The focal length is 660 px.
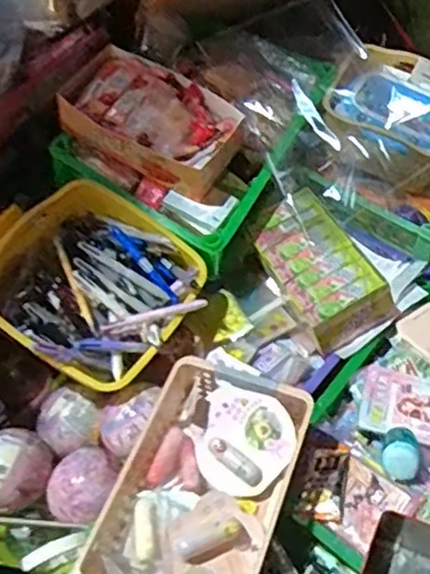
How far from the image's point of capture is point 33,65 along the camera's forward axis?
3.037 ft

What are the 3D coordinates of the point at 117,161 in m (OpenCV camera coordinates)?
(-0.129, -0.173, 0.915)

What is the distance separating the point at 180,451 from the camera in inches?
30.15

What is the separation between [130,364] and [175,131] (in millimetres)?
307

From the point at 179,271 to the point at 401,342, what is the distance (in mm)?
318

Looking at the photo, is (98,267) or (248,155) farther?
(248,155)

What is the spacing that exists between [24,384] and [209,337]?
0.790 ft

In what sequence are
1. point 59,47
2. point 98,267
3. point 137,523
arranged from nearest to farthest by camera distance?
point 137,523
point 98,267
point 59,47

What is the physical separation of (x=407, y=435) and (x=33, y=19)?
0.75 meters

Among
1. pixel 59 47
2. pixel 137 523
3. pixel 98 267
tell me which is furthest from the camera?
pixel 59 47

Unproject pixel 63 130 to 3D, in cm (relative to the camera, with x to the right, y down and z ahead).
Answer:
(-20.6, -22.0, 94.3)

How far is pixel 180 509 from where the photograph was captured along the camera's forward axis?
2.433 ft

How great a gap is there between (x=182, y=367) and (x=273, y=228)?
0.887ft

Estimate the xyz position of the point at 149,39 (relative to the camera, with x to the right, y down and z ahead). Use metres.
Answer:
(-0.098, -0.381, 1.008)

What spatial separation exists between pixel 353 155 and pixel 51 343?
476 mm

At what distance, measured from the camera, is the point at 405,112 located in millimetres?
925

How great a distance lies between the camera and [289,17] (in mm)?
1049

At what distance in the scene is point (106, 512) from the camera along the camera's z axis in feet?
2.54

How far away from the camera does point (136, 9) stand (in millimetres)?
1008

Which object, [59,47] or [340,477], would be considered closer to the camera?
[340,477]

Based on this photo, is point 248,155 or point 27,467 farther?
point 248,155

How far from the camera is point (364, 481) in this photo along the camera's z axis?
782 mm

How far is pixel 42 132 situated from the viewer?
952 millimetres
